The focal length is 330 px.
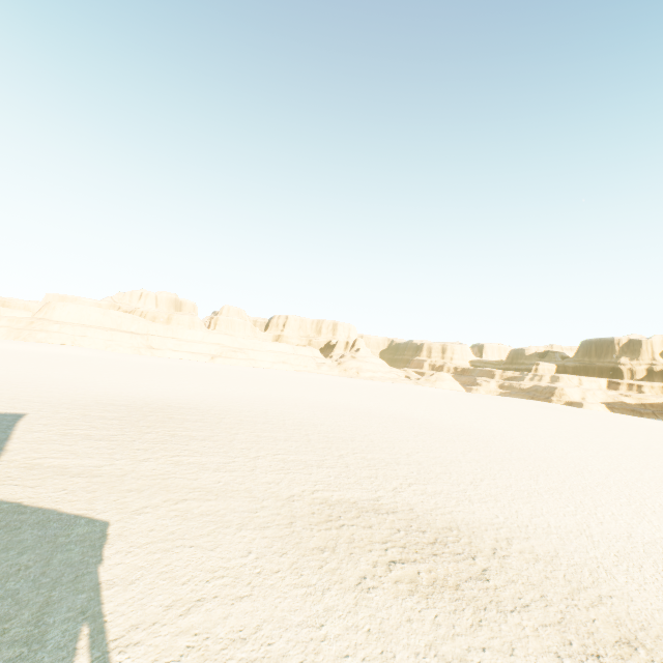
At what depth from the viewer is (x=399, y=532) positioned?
8.05 metres

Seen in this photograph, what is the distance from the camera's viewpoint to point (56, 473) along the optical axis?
29.5 feet

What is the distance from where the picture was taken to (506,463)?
16.5 metres

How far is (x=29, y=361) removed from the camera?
37500 mm

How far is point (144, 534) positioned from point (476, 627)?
628 centimetres

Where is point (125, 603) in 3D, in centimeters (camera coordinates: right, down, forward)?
(-304, 402, 489)

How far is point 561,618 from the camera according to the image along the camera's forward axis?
18.7 ft

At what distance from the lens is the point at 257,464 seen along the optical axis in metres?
11.8

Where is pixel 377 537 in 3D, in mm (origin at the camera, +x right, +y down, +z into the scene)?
(1075, 4795, 7730)

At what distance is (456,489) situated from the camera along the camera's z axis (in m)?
11.7

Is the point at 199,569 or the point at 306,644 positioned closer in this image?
the point at 306,644

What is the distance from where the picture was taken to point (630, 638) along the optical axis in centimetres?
545

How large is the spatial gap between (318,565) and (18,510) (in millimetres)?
6450

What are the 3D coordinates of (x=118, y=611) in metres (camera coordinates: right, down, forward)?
(-3.04, 4.00, 4.73)

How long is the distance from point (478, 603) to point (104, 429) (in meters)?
14.5

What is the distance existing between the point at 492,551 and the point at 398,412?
24.1 meters

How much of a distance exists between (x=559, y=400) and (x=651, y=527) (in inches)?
3171

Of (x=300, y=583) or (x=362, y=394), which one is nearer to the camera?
(x=300, y=583)

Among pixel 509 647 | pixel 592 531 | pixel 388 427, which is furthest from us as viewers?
pixel 388 427

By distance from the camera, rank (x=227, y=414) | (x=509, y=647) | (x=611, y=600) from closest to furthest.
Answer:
(x=509, y=647) → (x=611, y=600) → (x=227, y=414)

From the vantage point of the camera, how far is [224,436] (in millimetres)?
15039

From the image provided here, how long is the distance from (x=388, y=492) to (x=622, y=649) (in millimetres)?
6085

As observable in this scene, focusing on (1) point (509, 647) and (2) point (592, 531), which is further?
(2) point (592, 531)
